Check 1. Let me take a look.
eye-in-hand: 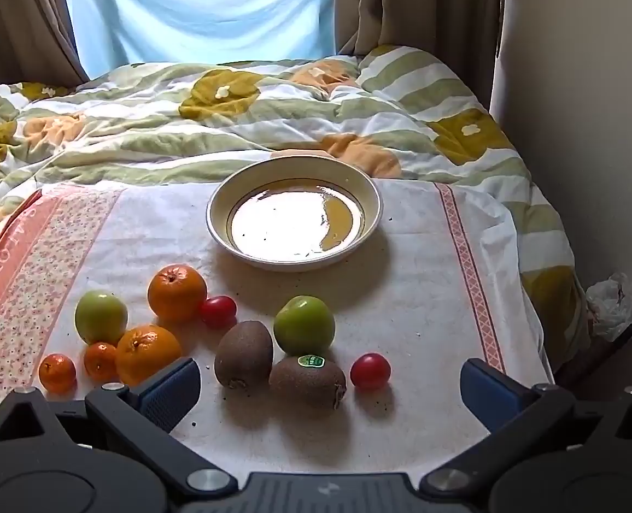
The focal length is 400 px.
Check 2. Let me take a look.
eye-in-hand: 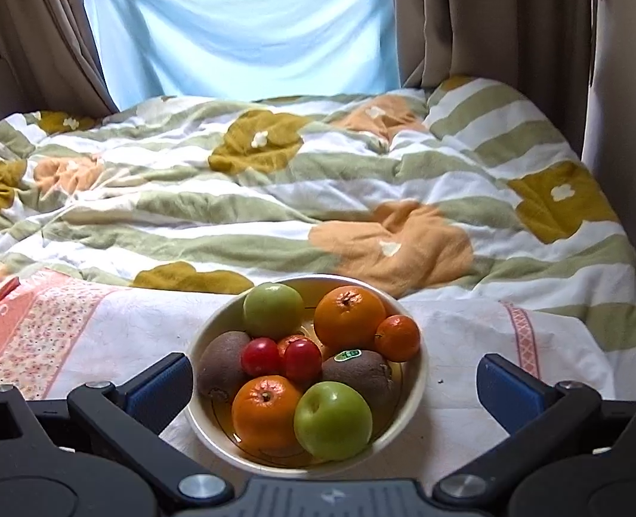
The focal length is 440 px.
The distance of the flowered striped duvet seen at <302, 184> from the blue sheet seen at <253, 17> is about 860 mm.
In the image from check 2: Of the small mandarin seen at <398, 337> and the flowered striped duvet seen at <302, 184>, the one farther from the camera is the flowered striped duvet.
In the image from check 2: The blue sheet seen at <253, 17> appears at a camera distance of 1377 mm.
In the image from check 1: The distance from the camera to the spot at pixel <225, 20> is 1432 mm.
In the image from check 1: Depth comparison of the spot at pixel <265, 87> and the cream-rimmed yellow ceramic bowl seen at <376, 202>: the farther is the spot at pixel <265, 87>.
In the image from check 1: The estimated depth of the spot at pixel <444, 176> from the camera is 829 mm.
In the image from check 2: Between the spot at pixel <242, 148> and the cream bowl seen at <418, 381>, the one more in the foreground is the cream bowl seen at <418, 381>.
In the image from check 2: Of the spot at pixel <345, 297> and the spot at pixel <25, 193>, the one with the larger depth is the spot at pixel <25, 193>.
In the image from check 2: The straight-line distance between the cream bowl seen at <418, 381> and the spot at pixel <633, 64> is 1061 mm.
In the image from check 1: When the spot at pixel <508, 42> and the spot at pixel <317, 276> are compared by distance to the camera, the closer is the spot at pixel <317, 276>.
